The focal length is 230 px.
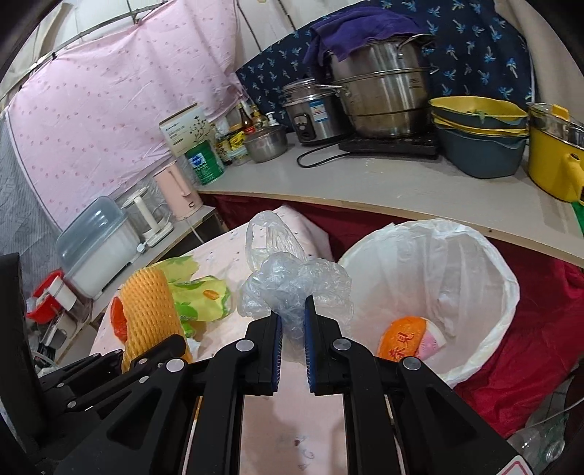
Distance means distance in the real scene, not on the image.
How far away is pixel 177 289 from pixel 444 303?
0.470m

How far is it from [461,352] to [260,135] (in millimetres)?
920

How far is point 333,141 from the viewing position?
2.473 feet

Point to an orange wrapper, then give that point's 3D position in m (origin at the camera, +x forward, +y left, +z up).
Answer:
(405, 337), at (0.381, -0.220, -0.180)

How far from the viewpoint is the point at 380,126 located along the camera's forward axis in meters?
0.482

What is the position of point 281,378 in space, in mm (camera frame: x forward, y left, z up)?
(232, 14, -154)

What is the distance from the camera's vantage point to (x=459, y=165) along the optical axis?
361 mm

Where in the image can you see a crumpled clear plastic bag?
[287, 281]

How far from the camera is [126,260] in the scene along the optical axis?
2.472 ft

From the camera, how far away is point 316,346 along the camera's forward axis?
0.265 feet

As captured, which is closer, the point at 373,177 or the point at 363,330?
the point at 363,330

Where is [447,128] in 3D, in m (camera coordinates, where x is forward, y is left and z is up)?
(0.320, -0.297, 0.226)

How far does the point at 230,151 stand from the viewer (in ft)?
3.578

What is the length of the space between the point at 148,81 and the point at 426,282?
54.26 inches

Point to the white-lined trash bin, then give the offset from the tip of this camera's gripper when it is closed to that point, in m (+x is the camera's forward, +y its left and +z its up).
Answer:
[474, 263], offset (0.123, -0.263, 0.011)

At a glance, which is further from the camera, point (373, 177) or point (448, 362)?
point (373, 177)

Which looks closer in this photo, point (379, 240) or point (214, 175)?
point (379, 240)

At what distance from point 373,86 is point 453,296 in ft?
1.557

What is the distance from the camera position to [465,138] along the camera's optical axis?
287mm

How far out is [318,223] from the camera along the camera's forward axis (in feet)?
2.000
